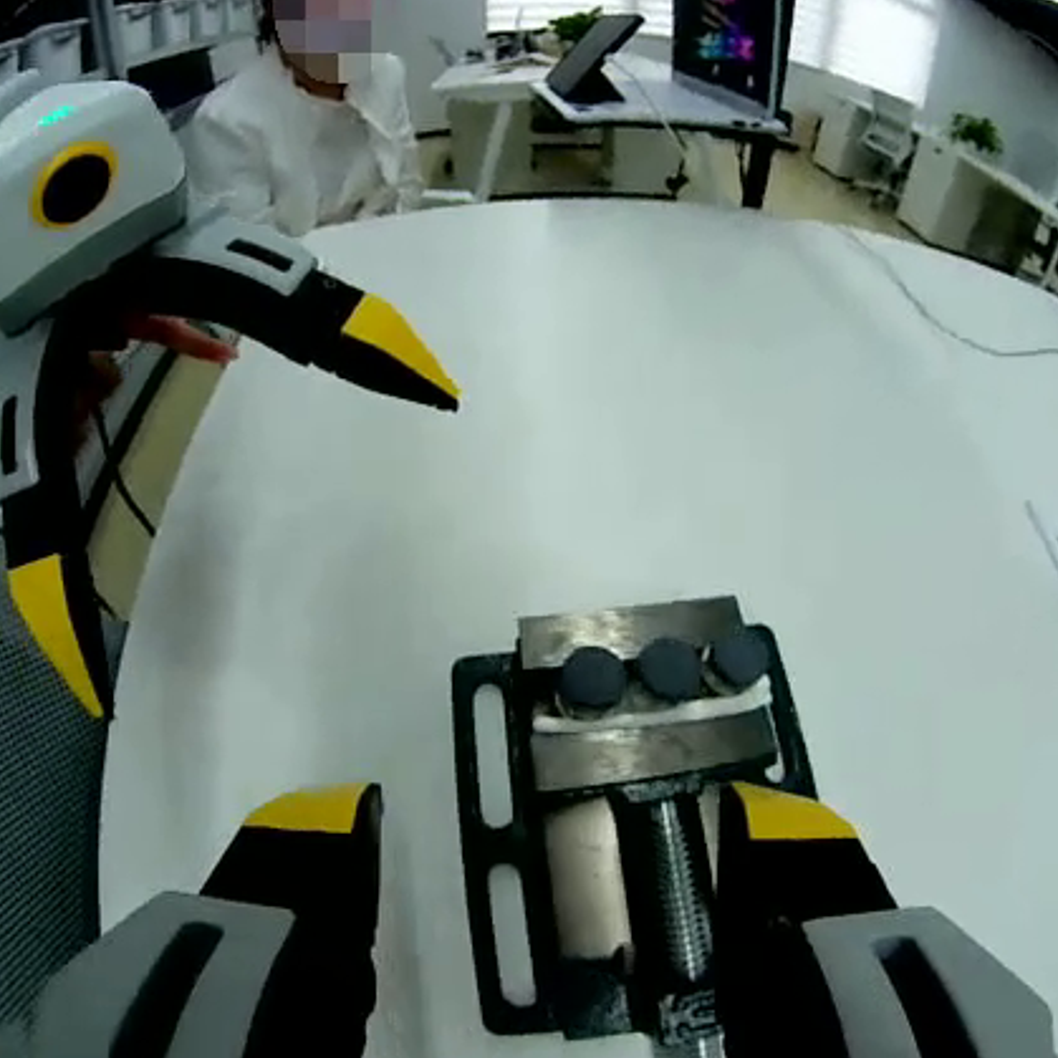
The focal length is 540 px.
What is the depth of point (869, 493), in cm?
26.6
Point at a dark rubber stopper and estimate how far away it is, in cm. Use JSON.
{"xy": [741, 652], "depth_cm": 14.9}
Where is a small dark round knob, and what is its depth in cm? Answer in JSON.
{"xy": [594, 675], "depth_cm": 14.7}
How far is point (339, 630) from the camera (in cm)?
22.4
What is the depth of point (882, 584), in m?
0.233
